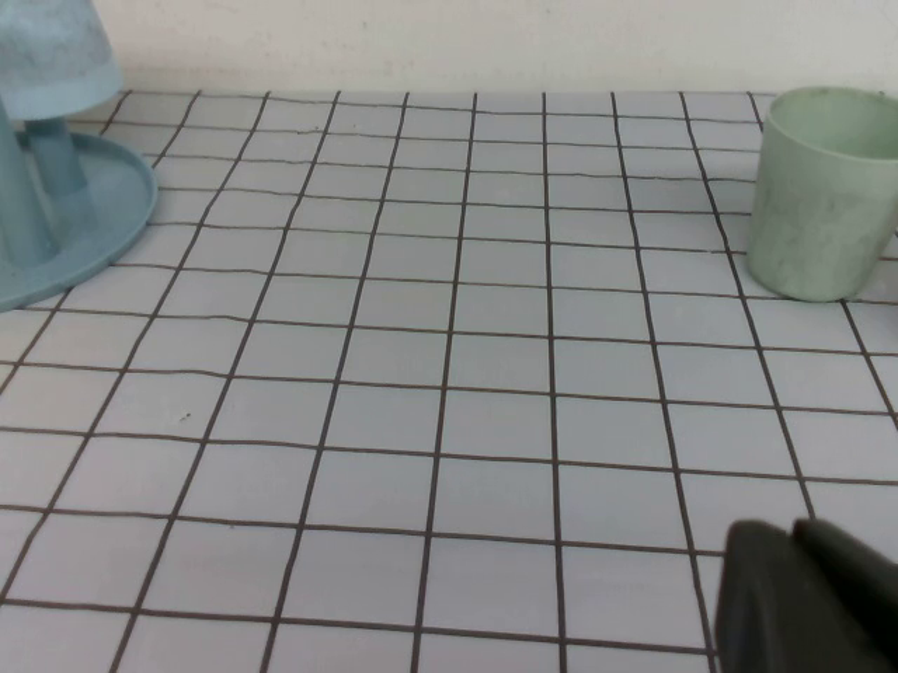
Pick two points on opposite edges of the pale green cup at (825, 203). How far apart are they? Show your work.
True size ≈ 9.8 cm
Opposite edges: (814, 300), (840, 87)
Apparent size = √((840 - 814)² + (300 - 87)²) = 215 px
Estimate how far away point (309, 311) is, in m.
0.377
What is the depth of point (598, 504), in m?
0.302
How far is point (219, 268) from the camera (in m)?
0.398
